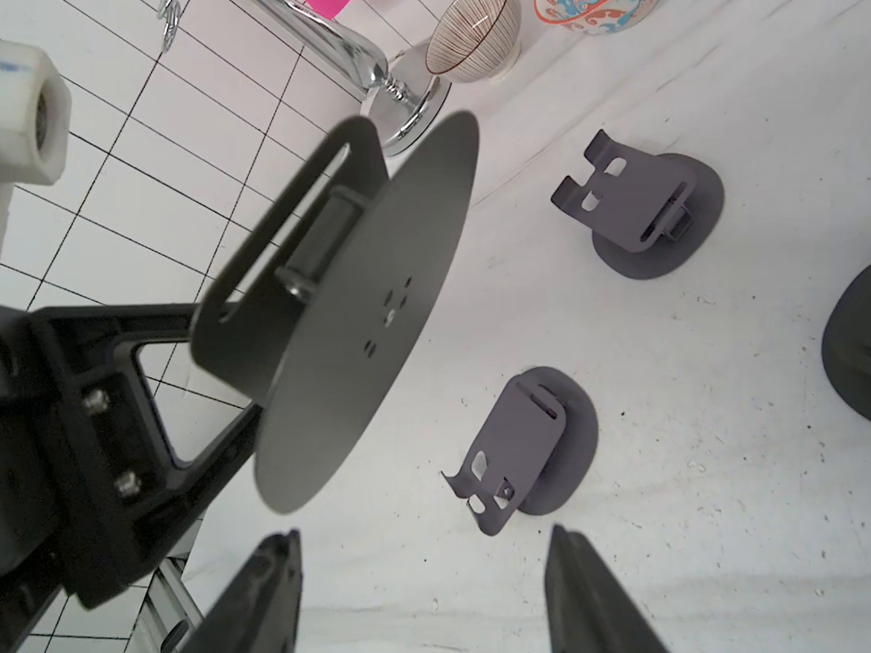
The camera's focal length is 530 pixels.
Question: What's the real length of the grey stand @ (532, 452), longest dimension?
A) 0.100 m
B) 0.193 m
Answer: A) 0.100 m

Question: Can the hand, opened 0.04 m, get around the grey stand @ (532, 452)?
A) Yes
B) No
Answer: B) No

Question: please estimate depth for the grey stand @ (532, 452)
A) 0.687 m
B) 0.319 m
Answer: B) 0.319 m

